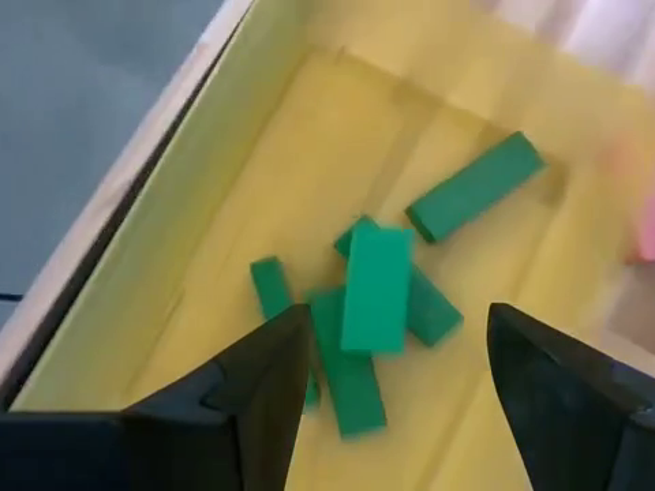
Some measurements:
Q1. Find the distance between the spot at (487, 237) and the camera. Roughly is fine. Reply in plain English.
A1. That's 24 cm.

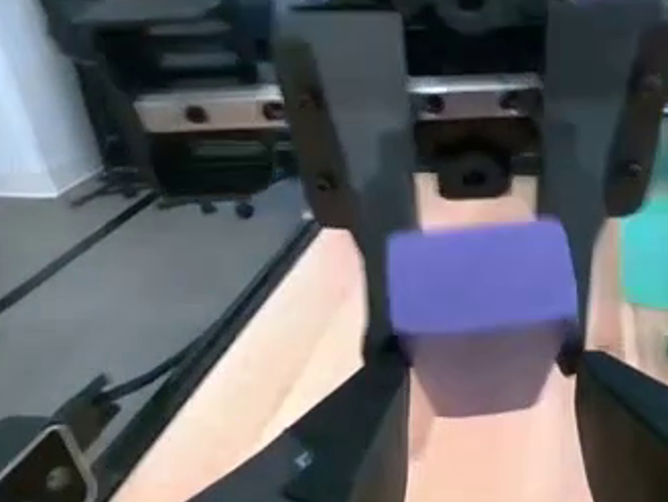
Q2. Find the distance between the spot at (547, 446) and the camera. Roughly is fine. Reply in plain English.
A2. That's 30 cm.

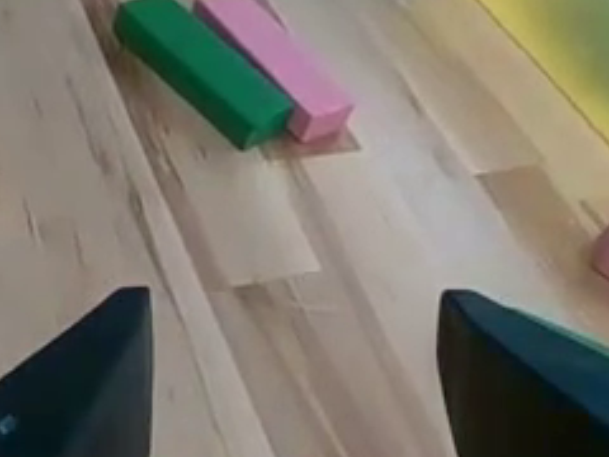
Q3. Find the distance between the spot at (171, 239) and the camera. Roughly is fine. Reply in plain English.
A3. That's 26 cm.

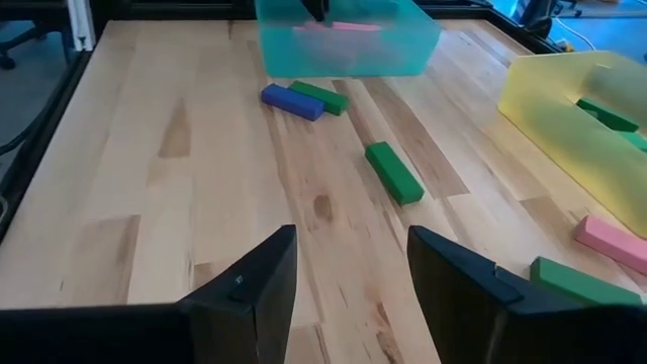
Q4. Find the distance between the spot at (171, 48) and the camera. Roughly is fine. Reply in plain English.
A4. That's 48 cm.

